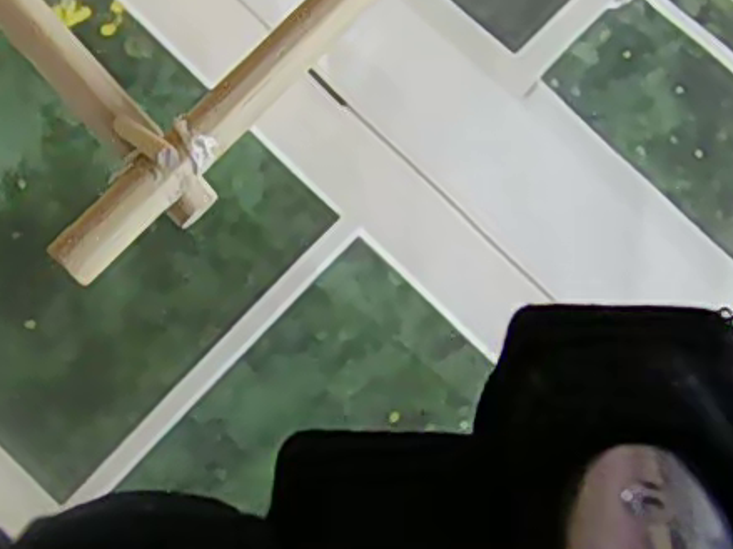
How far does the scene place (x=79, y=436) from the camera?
18.88 inches

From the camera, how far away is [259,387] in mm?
485

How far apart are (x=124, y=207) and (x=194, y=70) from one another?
26.7 centimetres

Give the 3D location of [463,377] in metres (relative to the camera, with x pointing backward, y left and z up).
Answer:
(-0.495, -0.053, -0.057)

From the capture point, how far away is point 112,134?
0.914ft

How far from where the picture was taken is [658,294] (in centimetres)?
51.0

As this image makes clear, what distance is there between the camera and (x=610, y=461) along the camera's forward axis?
0.080m

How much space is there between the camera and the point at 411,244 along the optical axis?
50.2 cm

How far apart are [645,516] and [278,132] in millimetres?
452

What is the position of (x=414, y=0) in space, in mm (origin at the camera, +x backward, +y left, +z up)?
(-528, -27, 153)

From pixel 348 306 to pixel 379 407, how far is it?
0.058 m

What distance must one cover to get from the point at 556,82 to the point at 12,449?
0.361m

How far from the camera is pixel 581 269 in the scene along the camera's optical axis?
1.673 feet

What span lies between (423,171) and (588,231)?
99mm

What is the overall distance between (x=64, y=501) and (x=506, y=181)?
297 mm

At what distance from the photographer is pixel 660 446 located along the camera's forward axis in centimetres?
8.1

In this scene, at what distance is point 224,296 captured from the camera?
0.488 meters

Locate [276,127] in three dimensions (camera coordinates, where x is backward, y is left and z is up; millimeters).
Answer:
(-512, 50, 80)
